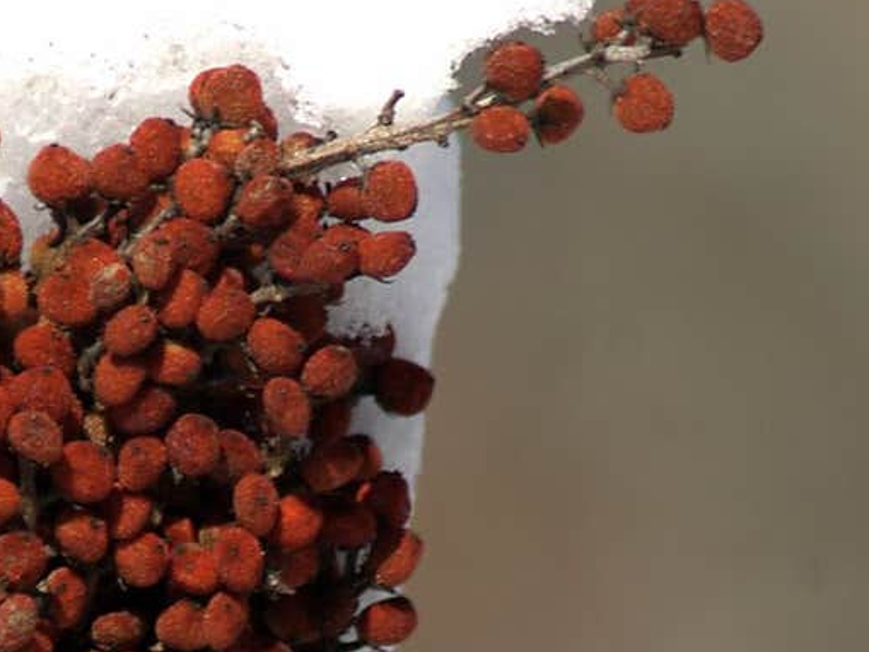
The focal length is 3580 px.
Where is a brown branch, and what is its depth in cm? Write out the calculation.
Position in the image: (465, 110)
Opposite edges: (279, 171), (680, 48)
Size in the image = sqrt((680 - 279)**2 + (171 - 48)**2) = 419 px
Real size ~ 2.9 cm
Depth = focal length * real size / size in the image = 3580 * 2.9 / 419 = 24.8 cm
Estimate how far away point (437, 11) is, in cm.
25.8
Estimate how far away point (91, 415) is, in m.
0.250
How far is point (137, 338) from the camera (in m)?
0.244
